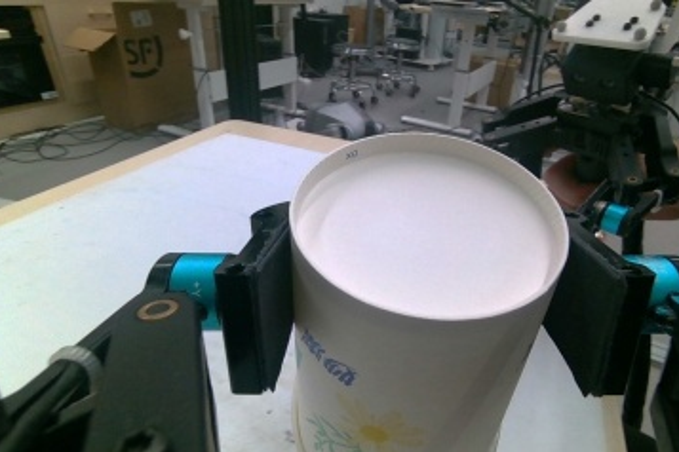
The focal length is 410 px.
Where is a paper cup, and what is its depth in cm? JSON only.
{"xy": [428, 223], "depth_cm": 9.1}
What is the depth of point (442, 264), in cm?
8.3
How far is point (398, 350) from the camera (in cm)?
7.6
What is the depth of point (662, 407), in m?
0.072
